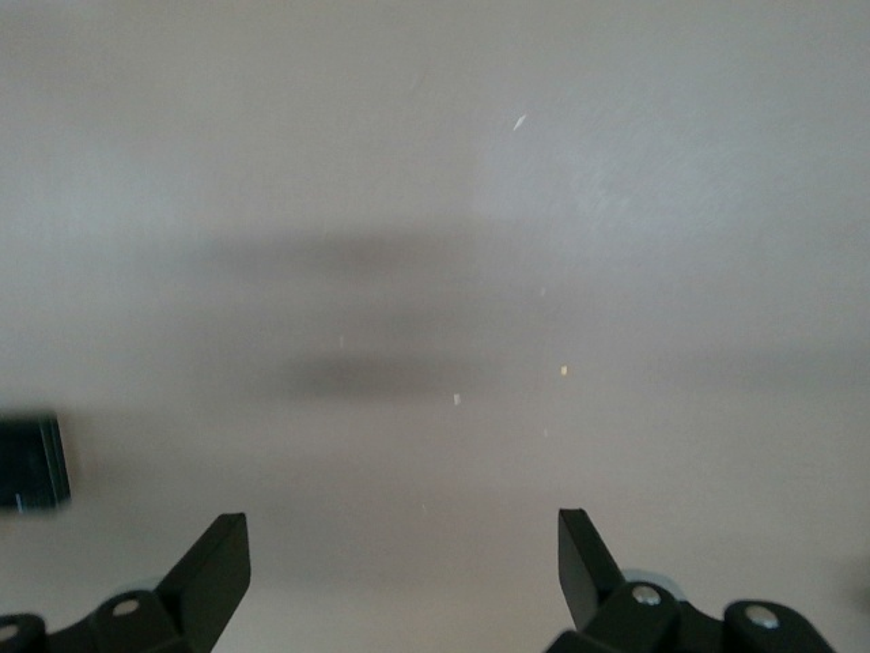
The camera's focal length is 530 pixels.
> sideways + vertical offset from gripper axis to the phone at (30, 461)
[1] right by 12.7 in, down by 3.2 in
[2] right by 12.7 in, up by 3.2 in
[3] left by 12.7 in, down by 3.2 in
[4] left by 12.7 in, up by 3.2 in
[3] left by 12.7 in, down by 3.2 in
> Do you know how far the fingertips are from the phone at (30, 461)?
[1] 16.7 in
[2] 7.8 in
[1] 16.7 in
